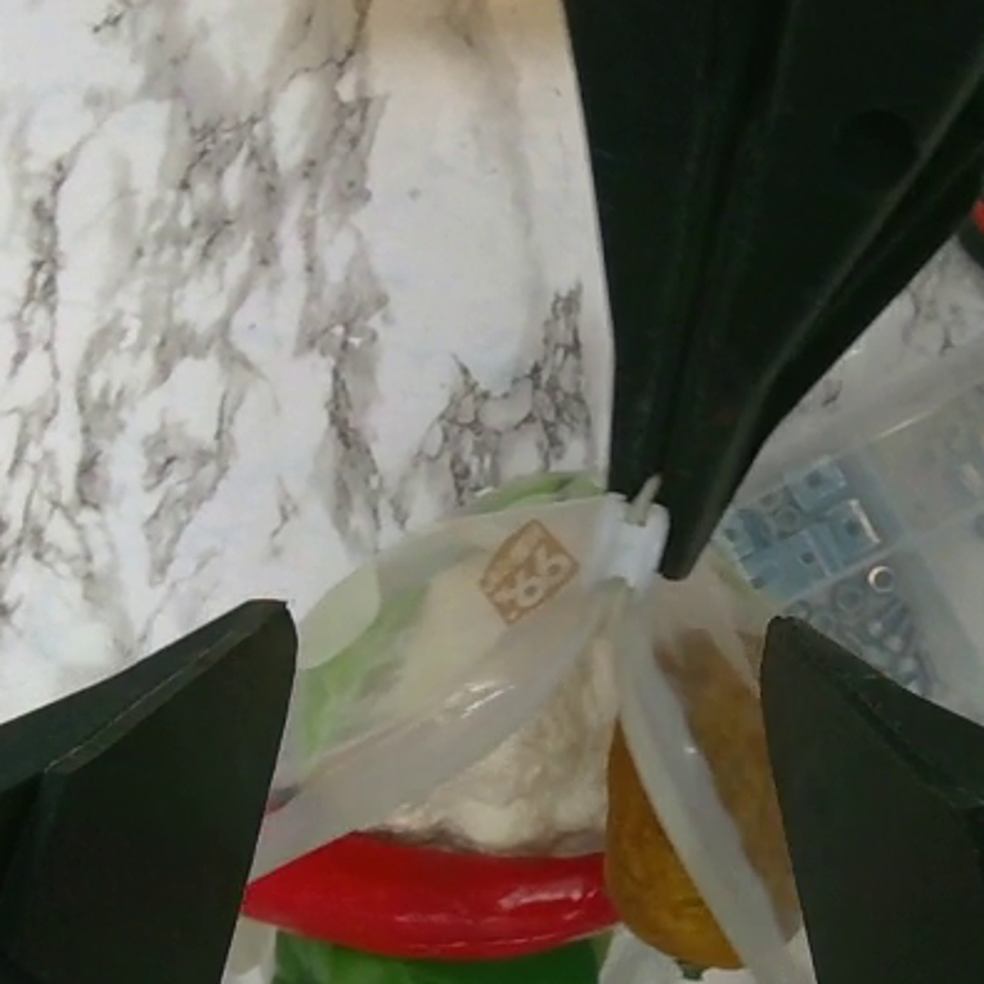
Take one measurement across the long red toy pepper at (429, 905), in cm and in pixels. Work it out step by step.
Physical span: about 2.4 cm
Edges: (426, 956), (434, 847)
Span in the image = sqrt((434 - 426)^2 + (956 - 847)^2) = 109 px
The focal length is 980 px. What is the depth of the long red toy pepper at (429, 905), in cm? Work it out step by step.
Depth = focal length * physical span / span in the image = 980 * 2.4 / 109 = 21.6 cm
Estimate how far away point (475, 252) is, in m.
0.40
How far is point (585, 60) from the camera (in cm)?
10.4
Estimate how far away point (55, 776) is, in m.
0.08
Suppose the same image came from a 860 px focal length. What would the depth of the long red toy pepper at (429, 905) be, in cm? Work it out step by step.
Depth = focal length * physical span / span in the image = 860 * 2.4 / 109 = 18.9 cm
